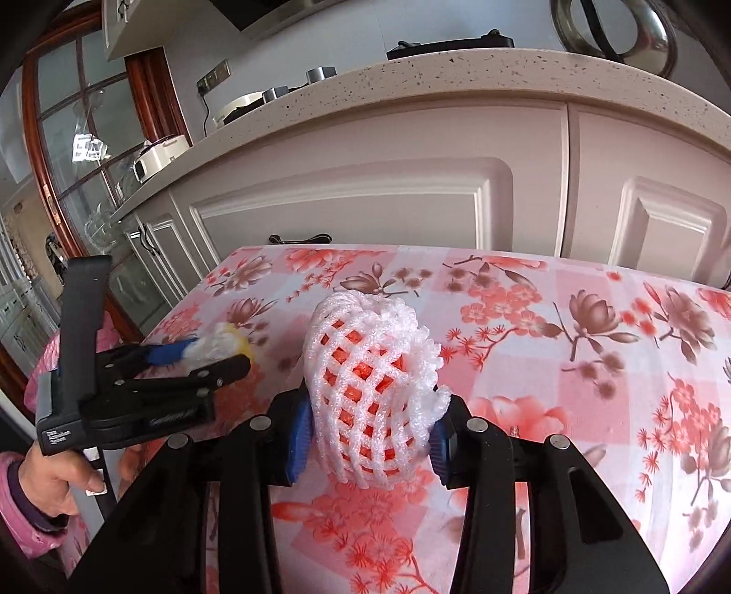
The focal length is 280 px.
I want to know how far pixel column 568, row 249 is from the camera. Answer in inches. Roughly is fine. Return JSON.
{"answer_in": 10}
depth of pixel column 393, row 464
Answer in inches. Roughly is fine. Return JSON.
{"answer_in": 3}
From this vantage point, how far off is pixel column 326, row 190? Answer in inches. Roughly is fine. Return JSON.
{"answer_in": 13}
